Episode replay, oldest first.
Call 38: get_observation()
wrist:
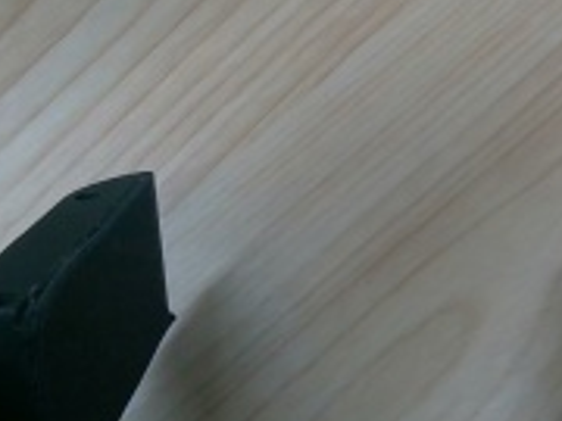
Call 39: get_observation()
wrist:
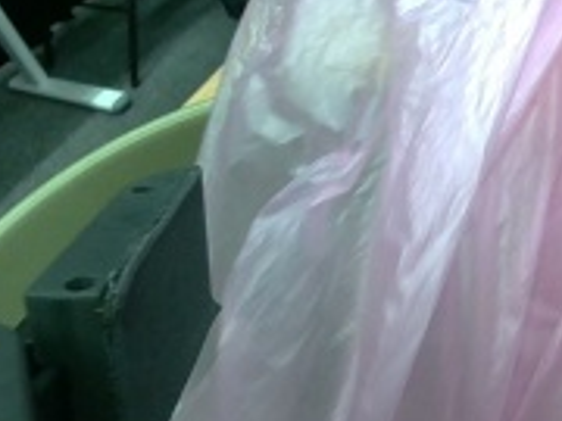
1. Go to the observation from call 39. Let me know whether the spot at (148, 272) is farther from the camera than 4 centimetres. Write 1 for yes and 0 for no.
1
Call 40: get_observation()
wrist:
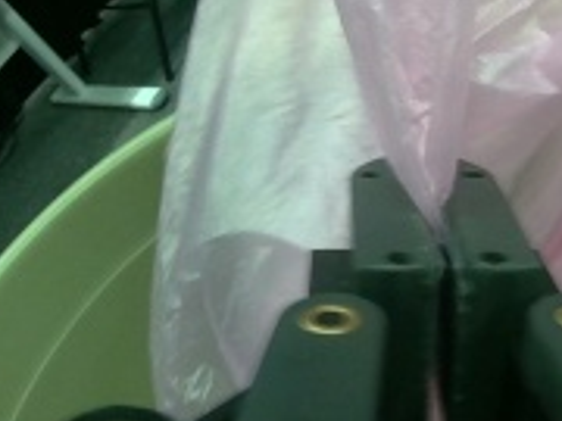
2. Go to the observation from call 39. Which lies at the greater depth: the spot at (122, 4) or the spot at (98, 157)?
the spot at (122, 4)
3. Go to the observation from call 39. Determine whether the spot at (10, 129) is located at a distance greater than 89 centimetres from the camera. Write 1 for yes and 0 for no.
1
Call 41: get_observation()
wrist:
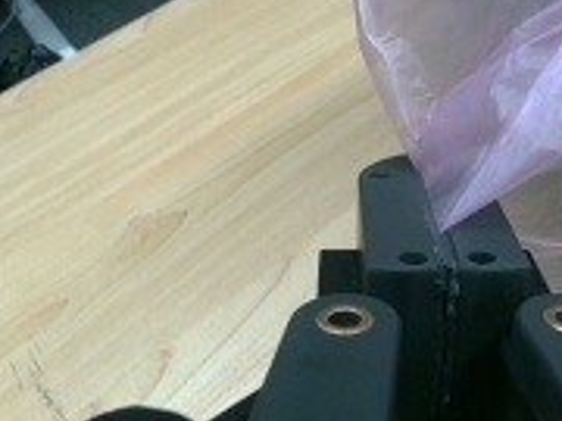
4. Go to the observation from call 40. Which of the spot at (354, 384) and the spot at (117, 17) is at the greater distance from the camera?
the spot at (117, 17)
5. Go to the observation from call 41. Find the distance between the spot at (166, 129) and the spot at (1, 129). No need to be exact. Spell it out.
eleven centimetres
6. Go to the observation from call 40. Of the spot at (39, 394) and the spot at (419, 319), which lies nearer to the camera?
the spot at (419, 319)
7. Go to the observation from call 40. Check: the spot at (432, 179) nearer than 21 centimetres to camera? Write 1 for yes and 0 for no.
1
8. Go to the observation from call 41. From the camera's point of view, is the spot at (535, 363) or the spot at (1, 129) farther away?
the spot at (1, 129)
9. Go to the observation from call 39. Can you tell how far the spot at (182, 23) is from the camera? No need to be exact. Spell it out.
two hundred fifteen centimetres
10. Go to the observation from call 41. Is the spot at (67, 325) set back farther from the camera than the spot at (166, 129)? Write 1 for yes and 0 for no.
0
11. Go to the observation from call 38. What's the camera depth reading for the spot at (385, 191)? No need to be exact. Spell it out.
twelve centimetres
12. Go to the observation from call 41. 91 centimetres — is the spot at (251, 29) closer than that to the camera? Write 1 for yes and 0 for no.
1
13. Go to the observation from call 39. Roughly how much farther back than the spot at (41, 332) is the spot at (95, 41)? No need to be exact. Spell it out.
two hundred thirteen centimetres
